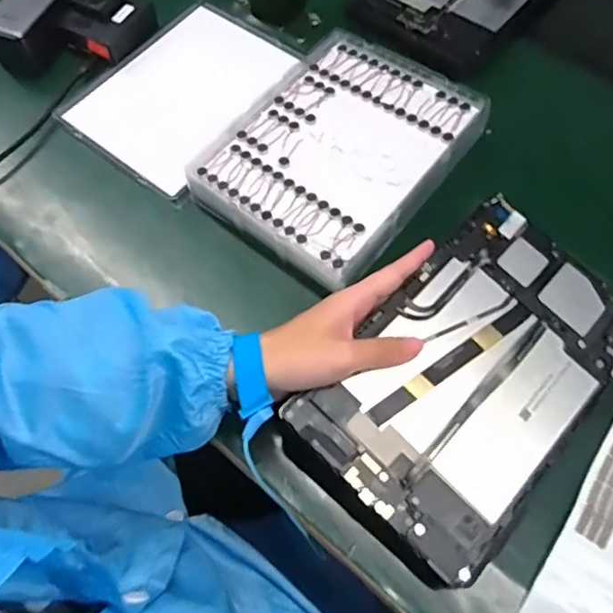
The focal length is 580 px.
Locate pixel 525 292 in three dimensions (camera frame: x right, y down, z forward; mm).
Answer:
(158, -11, 427)

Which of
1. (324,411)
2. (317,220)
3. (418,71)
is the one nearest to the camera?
(324,411)

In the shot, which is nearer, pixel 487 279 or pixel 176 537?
pixel 487 279

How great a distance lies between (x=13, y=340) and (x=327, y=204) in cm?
25.3

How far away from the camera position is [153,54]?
59.9 centimetres

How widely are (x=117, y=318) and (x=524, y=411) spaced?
0.922 ft

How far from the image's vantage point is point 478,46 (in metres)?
0.576

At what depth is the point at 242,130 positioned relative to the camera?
1.630 feet

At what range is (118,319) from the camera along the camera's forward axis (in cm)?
38.3

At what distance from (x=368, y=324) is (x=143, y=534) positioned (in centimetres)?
27.5

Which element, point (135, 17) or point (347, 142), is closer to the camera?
point (347, 142)

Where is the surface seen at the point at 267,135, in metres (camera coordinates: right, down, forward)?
(-0.035, -0.149, 0.496)

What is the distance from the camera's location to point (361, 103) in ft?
1.674

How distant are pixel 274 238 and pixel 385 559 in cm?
24.5

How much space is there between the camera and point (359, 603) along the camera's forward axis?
22.72 inches

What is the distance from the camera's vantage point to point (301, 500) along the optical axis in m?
0.398

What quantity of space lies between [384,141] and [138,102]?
0.959ft

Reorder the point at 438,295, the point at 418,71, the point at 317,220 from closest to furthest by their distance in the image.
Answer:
the point at 438,295 → the point at 317,220 → the point at 418,71

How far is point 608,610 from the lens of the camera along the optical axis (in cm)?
37.0

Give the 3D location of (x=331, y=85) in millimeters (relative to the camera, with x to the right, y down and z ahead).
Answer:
(22, -201, 520)

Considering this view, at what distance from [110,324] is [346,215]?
200 mm

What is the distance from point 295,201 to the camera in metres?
0.466
